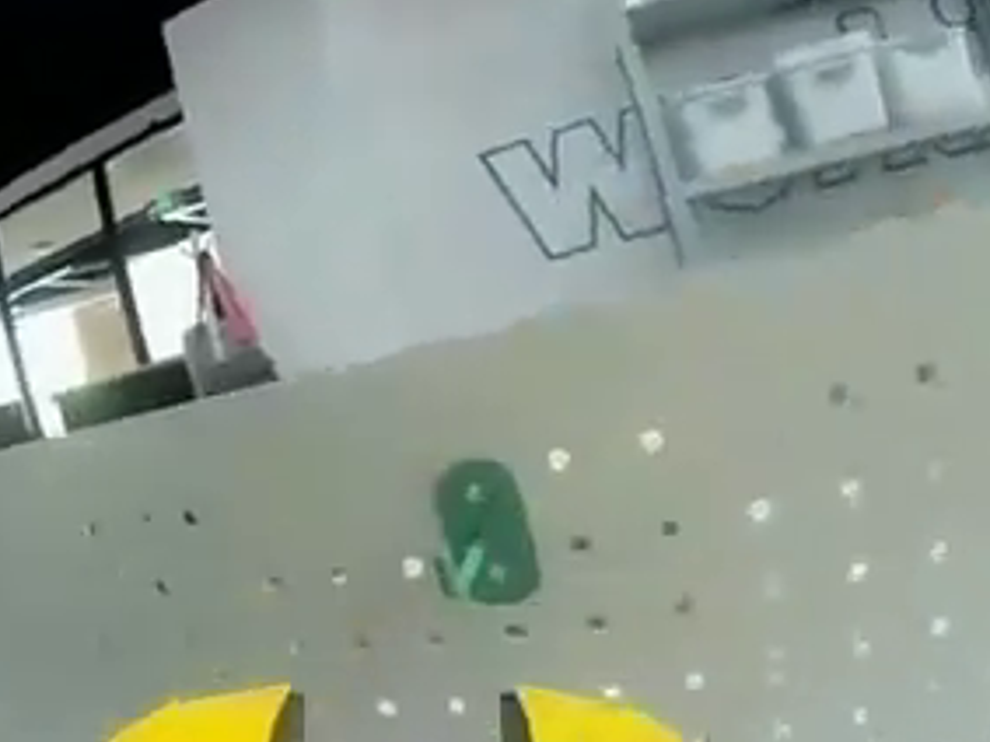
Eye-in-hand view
Q: Locate the green plastic hook with one point. Write "not visible" for anything that's not in the picture.
A: x=484, y=530
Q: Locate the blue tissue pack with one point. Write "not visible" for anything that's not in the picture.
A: not visible
